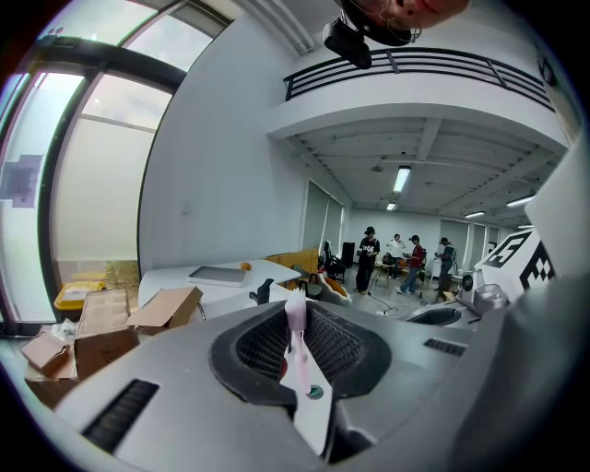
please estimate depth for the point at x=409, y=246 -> 4.78 meters
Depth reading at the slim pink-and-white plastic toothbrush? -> 0.09 meters
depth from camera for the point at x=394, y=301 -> 2.69 meters
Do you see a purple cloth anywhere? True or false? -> False
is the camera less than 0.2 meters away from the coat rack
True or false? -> No coat rack in view, so I can't say.
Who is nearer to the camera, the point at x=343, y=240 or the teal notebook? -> I can't see the teal notebook here.
